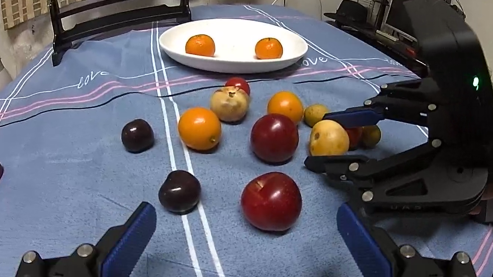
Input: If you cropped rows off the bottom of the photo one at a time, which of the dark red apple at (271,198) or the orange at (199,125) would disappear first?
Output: The dark red apple.
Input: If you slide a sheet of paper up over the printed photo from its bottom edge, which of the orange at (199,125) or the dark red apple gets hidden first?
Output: The dark red apple.
